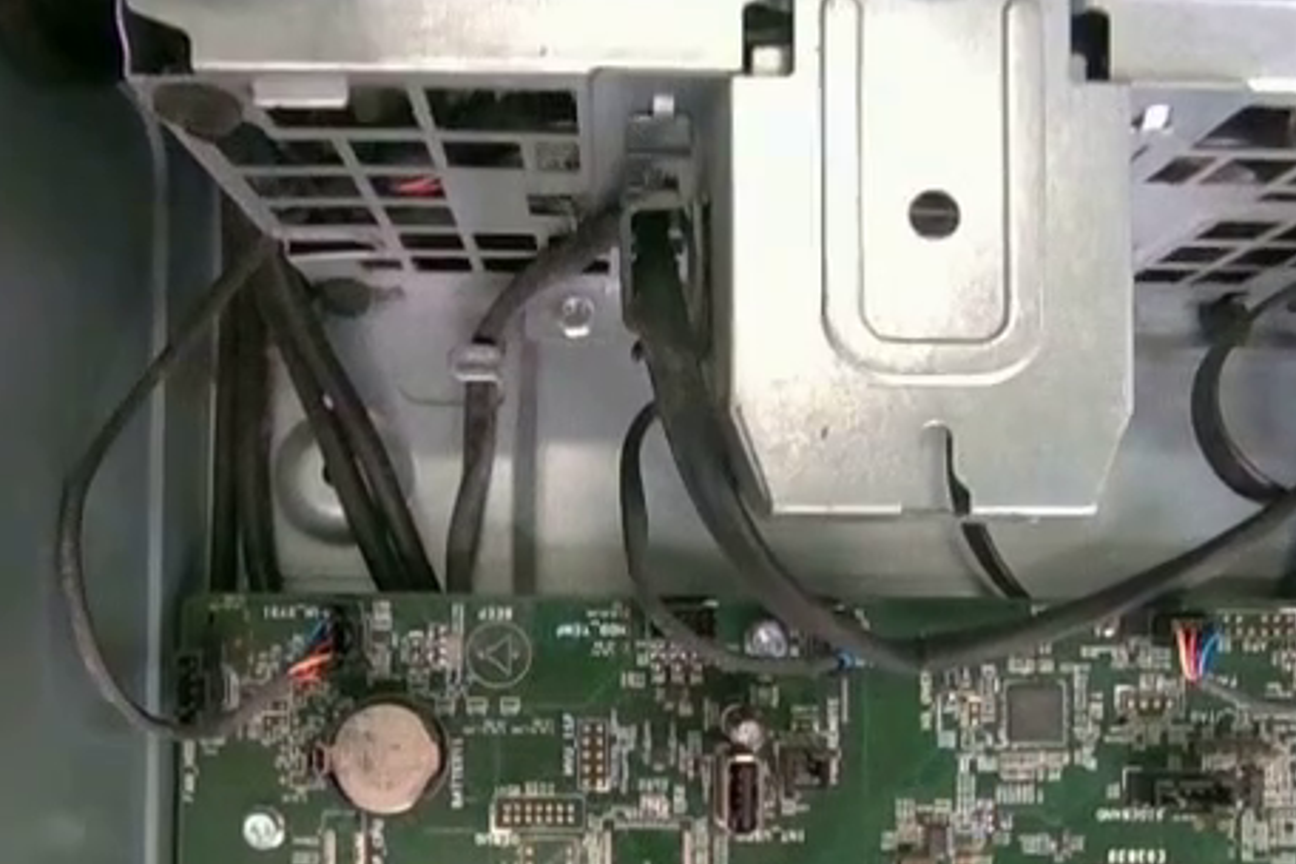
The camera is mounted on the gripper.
Input: Would you mind estimating how wide the coin battery is?
Output: Best guess: 0.021 m.
Input: Out of the coin battery and the grey metal drive cage, which one is the farther away?
Output: The coin battery, I'd say.
